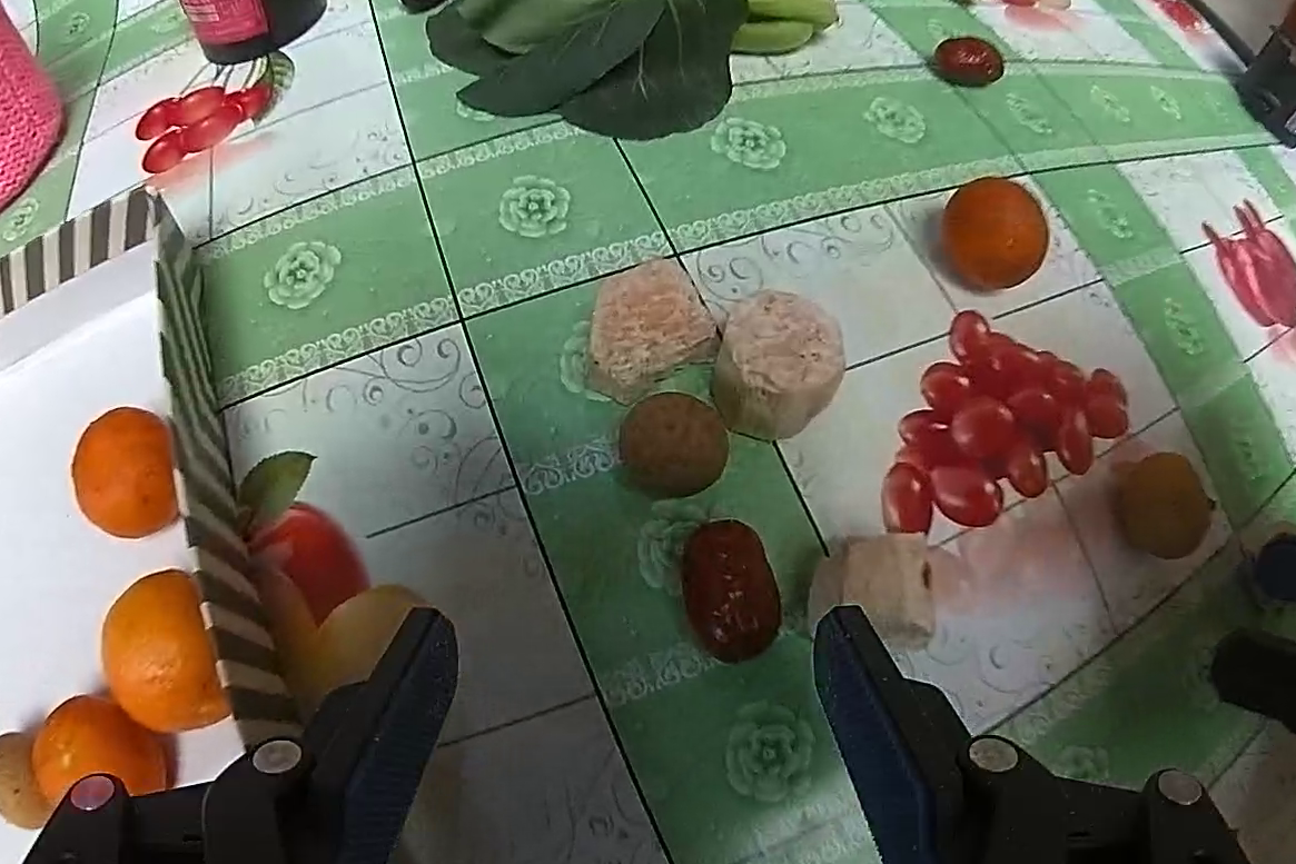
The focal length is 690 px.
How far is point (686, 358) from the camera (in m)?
0.15
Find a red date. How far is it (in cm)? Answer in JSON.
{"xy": [730, 588], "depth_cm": 13.1}
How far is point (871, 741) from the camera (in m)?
0.09
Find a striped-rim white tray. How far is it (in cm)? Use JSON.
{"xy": [179, 333], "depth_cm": 13.1}
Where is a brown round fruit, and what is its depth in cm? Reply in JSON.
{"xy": [673, 444], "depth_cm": 13.8}
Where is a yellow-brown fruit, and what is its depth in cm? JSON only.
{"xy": [1160, 504], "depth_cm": 13.6}
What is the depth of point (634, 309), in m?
0.15
